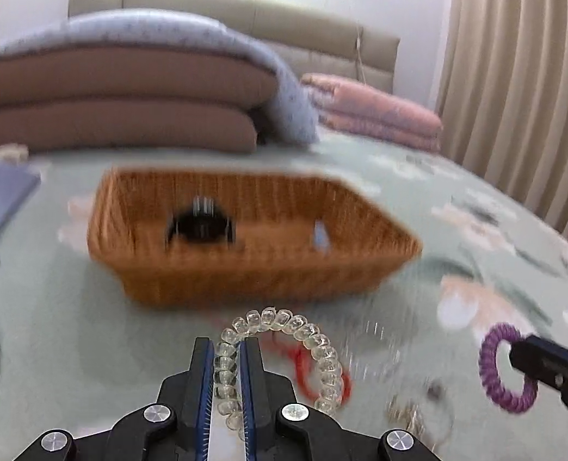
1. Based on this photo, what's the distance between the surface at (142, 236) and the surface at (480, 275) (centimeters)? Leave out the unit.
45.1
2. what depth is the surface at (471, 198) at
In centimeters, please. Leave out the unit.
88.3
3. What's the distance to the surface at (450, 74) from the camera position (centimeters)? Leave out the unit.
201.2
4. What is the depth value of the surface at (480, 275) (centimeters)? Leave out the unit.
43.0
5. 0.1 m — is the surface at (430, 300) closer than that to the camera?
No.
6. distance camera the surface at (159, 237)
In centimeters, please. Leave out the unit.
32.4
